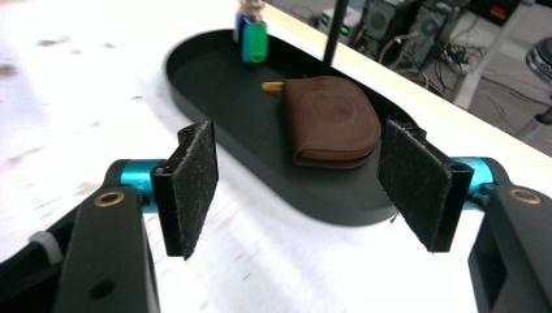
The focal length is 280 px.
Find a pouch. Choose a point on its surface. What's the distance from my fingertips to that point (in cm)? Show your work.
Where the fingertips would meet: at (298, 172), depth ≈ 11.2 cm
Pouch: at (331, 121), depth ≈ 26.3 cm
Forward = object depth - fingertip depth = 26.3 - 11.2 = 15.1 cm
Right of the fingertips ≈ 4.3 cm
Down from the fingertips ≈ -3.8 cm
Straight-line distance = √(forward² + right² + down²) = √(15.1² + 4.3² + (-3.8)²) = 16.2 cm
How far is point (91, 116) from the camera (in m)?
0.281
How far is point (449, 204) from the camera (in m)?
0.075
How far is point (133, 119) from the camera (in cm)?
28.4
